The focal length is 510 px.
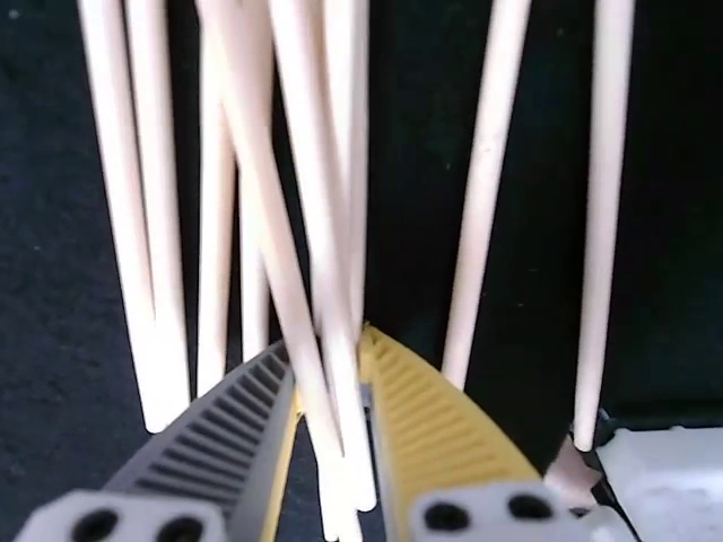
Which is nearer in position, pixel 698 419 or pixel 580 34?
pixel 580 34

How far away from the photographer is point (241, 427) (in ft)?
0.304

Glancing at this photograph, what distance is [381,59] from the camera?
3.58 inches

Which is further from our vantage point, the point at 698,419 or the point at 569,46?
the point at 698,419

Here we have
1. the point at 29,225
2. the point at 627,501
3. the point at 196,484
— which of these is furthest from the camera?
the point at 627,501

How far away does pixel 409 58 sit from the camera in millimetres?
91

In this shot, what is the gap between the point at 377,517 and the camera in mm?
154

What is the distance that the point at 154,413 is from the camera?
12.6 centimetres

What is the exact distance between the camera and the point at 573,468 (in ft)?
0.478

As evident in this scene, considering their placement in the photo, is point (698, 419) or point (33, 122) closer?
point (33, 122)

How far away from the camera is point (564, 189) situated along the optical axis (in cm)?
10.5

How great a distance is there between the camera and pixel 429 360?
124 mm

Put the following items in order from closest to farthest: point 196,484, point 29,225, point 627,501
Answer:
1. point 196,484
2. point 29,225
3. point 627,501

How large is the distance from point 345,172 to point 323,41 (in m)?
0.023

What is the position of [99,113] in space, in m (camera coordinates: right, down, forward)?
(-0.043, -0.026, 0.090)

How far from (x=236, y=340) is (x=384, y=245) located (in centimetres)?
4.1

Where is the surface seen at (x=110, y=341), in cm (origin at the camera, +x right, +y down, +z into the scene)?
(-5.4, 1.8, 11.7)

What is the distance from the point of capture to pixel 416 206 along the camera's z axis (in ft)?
0.344

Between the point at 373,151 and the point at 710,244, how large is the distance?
0.077 metres

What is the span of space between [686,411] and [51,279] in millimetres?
159

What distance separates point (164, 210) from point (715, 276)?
0.397 feet

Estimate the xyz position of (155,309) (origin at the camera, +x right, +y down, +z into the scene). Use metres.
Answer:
(-0.043, 0.010, 0.113)

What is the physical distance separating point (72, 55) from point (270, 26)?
3.4 cm
